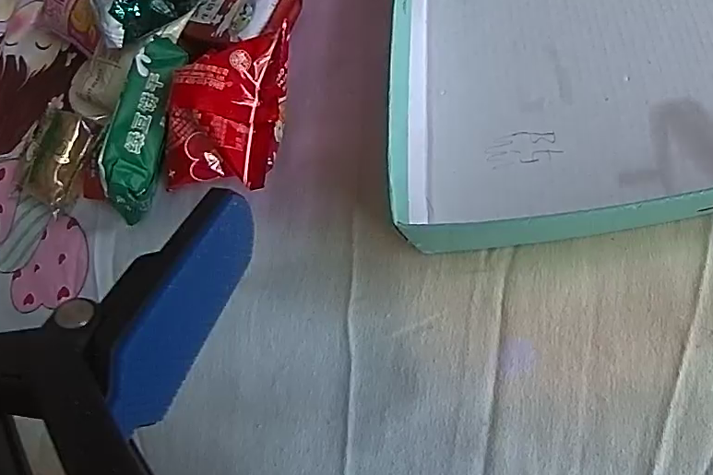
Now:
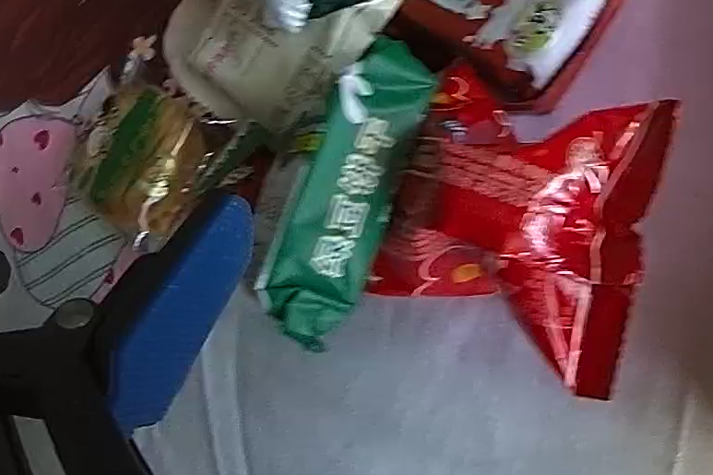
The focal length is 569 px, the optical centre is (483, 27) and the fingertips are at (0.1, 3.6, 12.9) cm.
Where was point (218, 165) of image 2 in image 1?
[95, 142]
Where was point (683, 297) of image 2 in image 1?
[345, 152]
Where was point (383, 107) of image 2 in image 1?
[157, 67]
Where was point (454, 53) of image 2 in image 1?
[207, 43]
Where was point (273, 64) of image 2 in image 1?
[119, 76]
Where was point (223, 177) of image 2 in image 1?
[97, 145]
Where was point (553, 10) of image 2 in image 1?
[251, 5]
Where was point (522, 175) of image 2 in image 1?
[205, 70]
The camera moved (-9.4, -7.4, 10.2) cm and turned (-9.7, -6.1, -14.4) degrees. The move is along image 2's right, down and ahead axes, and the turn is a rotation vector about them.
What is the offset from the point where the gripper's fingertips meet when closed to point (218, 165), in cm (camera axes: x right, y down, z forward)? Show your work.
Same point in image 1: (95, 142)
Lens distortion: noticeable, but triangulation still works here
Corrected for the turn = (95, 142) rotated by (9.7, 6.1, 14.4) degrees = (176, -44)
Parallax in y = -44 - 165 = -209 px
Pixels from centre = -44 - 27 = -71 px
Depth = (focal length * move down - pixels from centre * move ahead) / parallax = (569 * (-7.4) - (-71) * 10.2) / (-209) = (-4210.6 - (-724.2)) / (-209) = -3486.4 / (-209) = 16.7 cm
Right of the camera ≈ -8.6 cm
Down from the camera ≈ 4.5 cm
Offset = (right, down, depth) - fingertips = (-8.6, 4.5, 16.7) - (0.1, 3.6, 12.9) = (-8.7, 0.9, 3.8) cm
Would closing now pinch that exact spot? no
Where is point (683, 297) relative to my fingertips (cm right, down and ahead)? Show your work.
Same point in image 1: (345, 152)
Lens distortion: too large to triangulate
Depth ≈ 13.6 cm
Right of the camera ≈ 5.4 cm
Down from the camera ≈ 7.4 cm
Offset = (right, down, depth) - fingertips = (5.4, 7.4, 13.6) - (0.1, 3.6, 12.9) = (5.3, 3.8, 0.7) cm
Would closing now pinch that exact spot? no
